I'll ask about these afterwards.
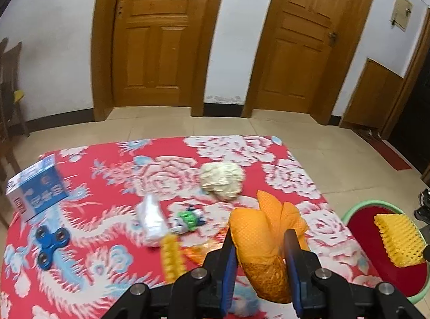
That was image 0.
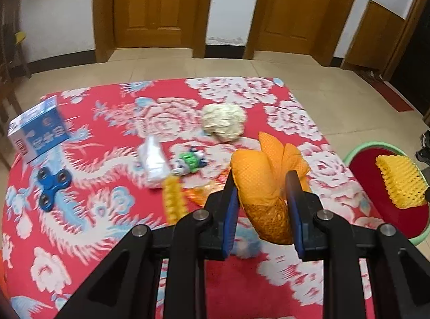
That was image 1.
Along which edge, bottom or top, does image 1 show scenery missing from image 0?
bottom
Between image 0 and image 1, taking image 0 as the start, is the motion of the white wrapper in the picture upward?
yes
